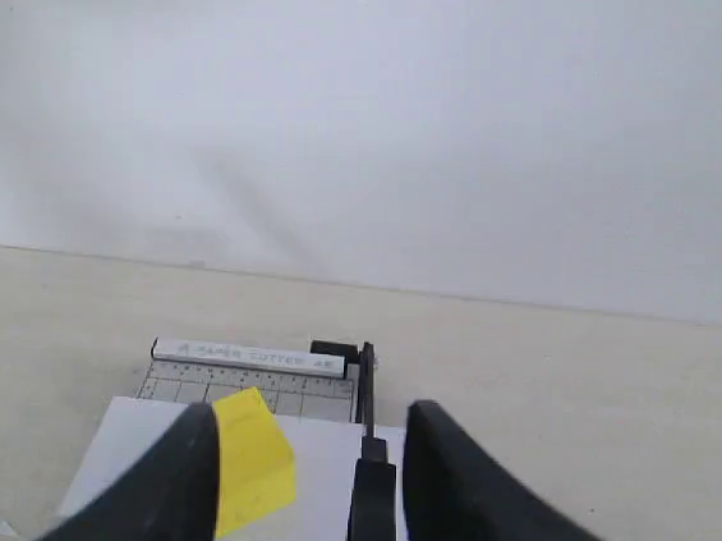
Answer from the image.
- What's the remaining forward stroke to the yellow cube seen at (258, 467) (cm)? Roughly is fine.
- That'd be 22 cm.
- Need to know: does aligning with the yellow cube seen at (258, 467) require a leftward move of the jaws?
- Yep.
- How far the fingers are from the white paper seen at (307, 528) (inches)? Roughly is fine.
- The white paper seen at (307, 528) is 13 in away.
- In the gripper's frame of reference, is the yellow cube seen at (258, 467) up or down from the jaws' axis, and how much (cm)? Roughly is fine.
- The gripper's vertical error to the yellow cube seen at (258, 467), expressed in its own frame, is 17 cm down.
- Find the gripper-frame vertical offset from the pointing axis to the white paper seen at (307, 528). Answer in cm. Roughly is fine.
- For the arm to point straight at the white paper seen at (307, 528), its up/down shift in gripper coordinates is 23 cm down.
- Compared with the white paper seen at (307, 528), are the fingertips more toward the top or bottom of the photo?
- The fingertips are closer to the top edge than the white paper seen at (307, 528).
